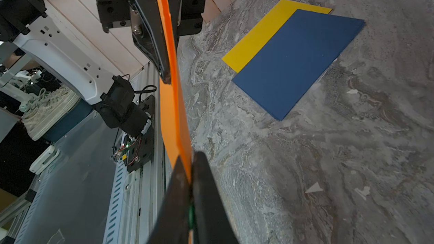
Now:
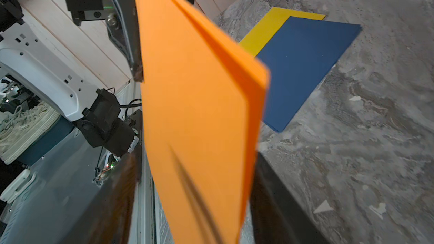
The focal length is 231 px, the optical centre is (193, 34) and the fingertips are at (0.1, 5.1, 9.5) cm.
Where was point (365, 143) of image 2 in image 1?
[357, 133]
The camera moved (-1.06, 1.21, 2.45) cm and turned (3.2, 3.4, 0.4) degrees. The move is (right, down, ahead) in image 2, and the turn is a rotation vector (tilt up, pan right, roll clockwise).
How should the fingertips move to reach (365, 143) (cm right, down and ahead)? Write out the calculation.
In image 1: (357, 133)
Lens distortion: small
With the camera's turn undone = (357, 133) rotated by (-3.2, -3.4, -0.4) degrees = (342, 143)
Shift in x = 342 − 365 = -23 px
Pixels from centre = 342 − 193 = 149 px
Depth = (focal length × move right − pixels from centre × move ahead) ÷ shift = (231 × (-1.06) − 149 × 2.45) ÷ (-23) = (-244.86 − 365.05) ÷ (-23) = -609.91 ÷ (-23) = 26.5 cm
Right of the camera ≈ 19.8 cm
Down from the camera ≈ 11.7 cm
From the fingertips = (right, down, depth) − fingertips = (19.8, 11.7, 26.5) − (0.1, 5.1, 9.5) = (19.7, 6.6, 17.0) cm
Would the fingertips close on that exact spot? no
